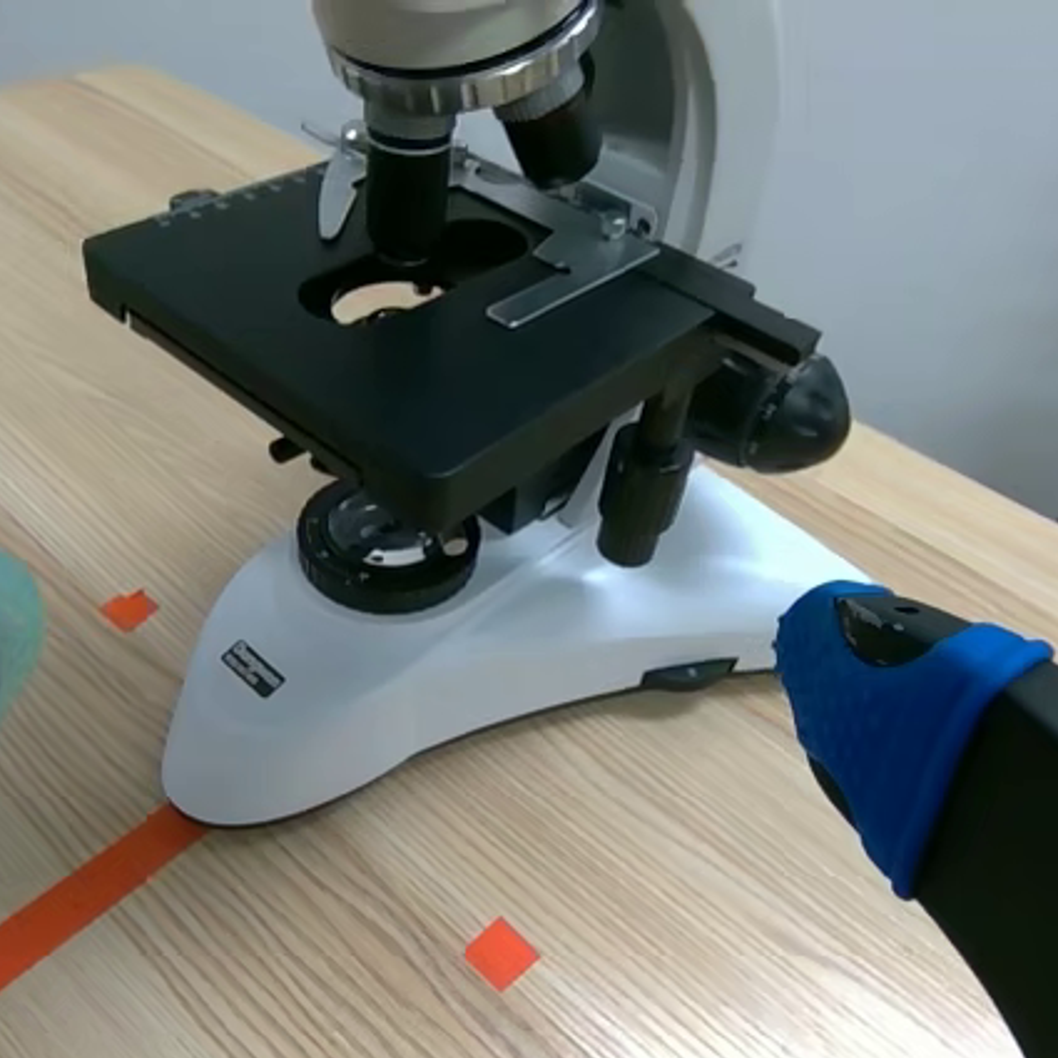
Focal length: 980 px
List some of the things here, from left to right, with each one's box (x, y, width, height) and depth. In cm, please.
white microscope: [85, 0, 774, 826], 25.5 cm
orange square sticker: [102, 590, 55, 42], 42.2 cm
orange square sticker: [466, 919, 74, 72], 33.2 cm

